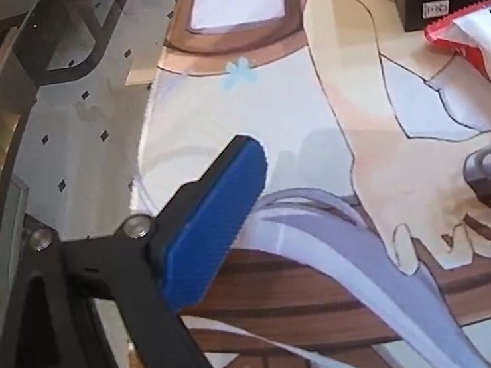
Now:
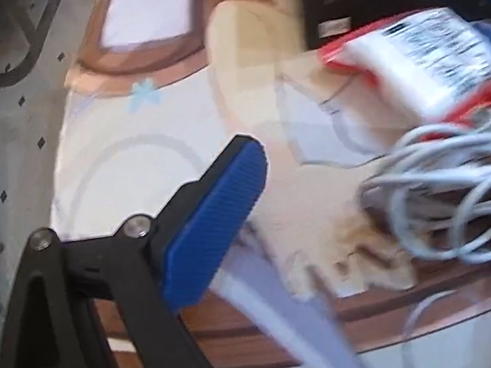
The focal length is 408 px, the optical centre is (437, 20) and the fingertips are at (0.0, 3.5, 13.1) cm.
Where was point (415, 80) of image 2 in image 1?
out of view
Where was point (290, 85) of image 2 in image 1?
[393, 63]
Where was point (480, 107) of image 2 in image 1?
out of view
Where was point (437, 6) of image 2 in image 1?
out of view
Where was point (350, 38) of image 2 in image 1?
[453, 17]
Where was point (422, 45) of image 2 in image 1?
out of view
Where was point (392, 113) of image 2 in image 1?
out of view
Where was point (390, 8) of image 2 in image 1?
out of view
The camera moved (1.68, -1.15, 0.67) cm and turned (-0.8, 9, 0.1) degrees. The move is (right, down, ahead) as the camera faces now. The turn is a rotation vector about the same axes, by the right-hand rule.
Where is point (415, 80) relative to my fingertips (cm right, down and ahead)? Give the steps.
Match in image 1: out of view, so can't triangulate
Depth by eye ~ 15.3 cm
Right of the camera = (x - centre x) * depth / focal length = (415 - 437) * 15.3 / 408 = -0.8 cm
Down from the camera = (y - centre y) * depth / focal length = (80 - 20) * 15.3 / 408 = 2.2 cm
Offset = (right, down, depth) - fingertips = (-0.8, 2.2, 15.3) - (0.0, 3.5, 13.1) = (-0.8, -1.3, 2.2) cm
If I closed now, would that point be between the fingertips? no
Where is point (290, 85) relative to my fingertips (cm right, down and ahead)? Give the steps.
Match in image 1: (393, 63)
Lens distortion: too large to triangulate
Depth by eye ~ 17.1 cm
Right of the camera ~ -6.5 cm
Down from the camera ~ 2.9 cm
Offset = (right, down, depth) - fingertips = (-6.5, 2.9, 17.1) - (0.0, 3.5, 13.1) = (-6.5, -0.6, 4.0) cm
If I closed now, would that point be between the fingertips? no
